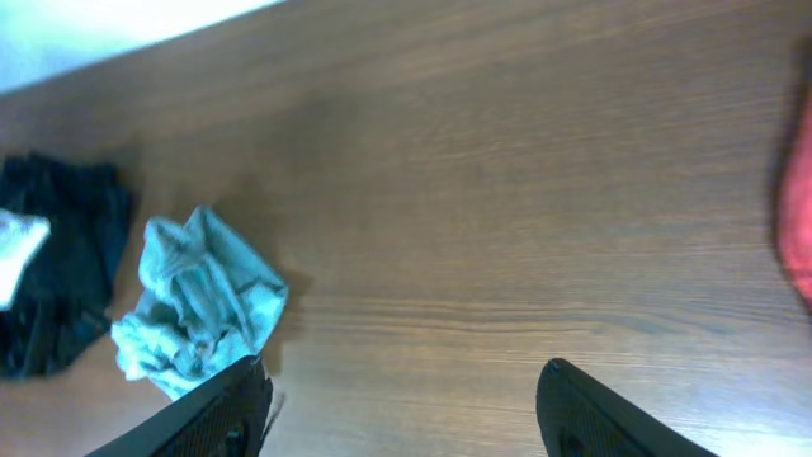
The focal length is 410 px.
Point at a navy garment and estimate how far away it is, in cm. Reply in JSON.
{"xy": [55, 321], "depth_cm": 53.2}
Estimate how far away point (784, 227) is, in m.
0.32
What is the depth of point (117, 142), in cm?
61.7
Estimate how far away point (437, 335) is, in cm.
41.3
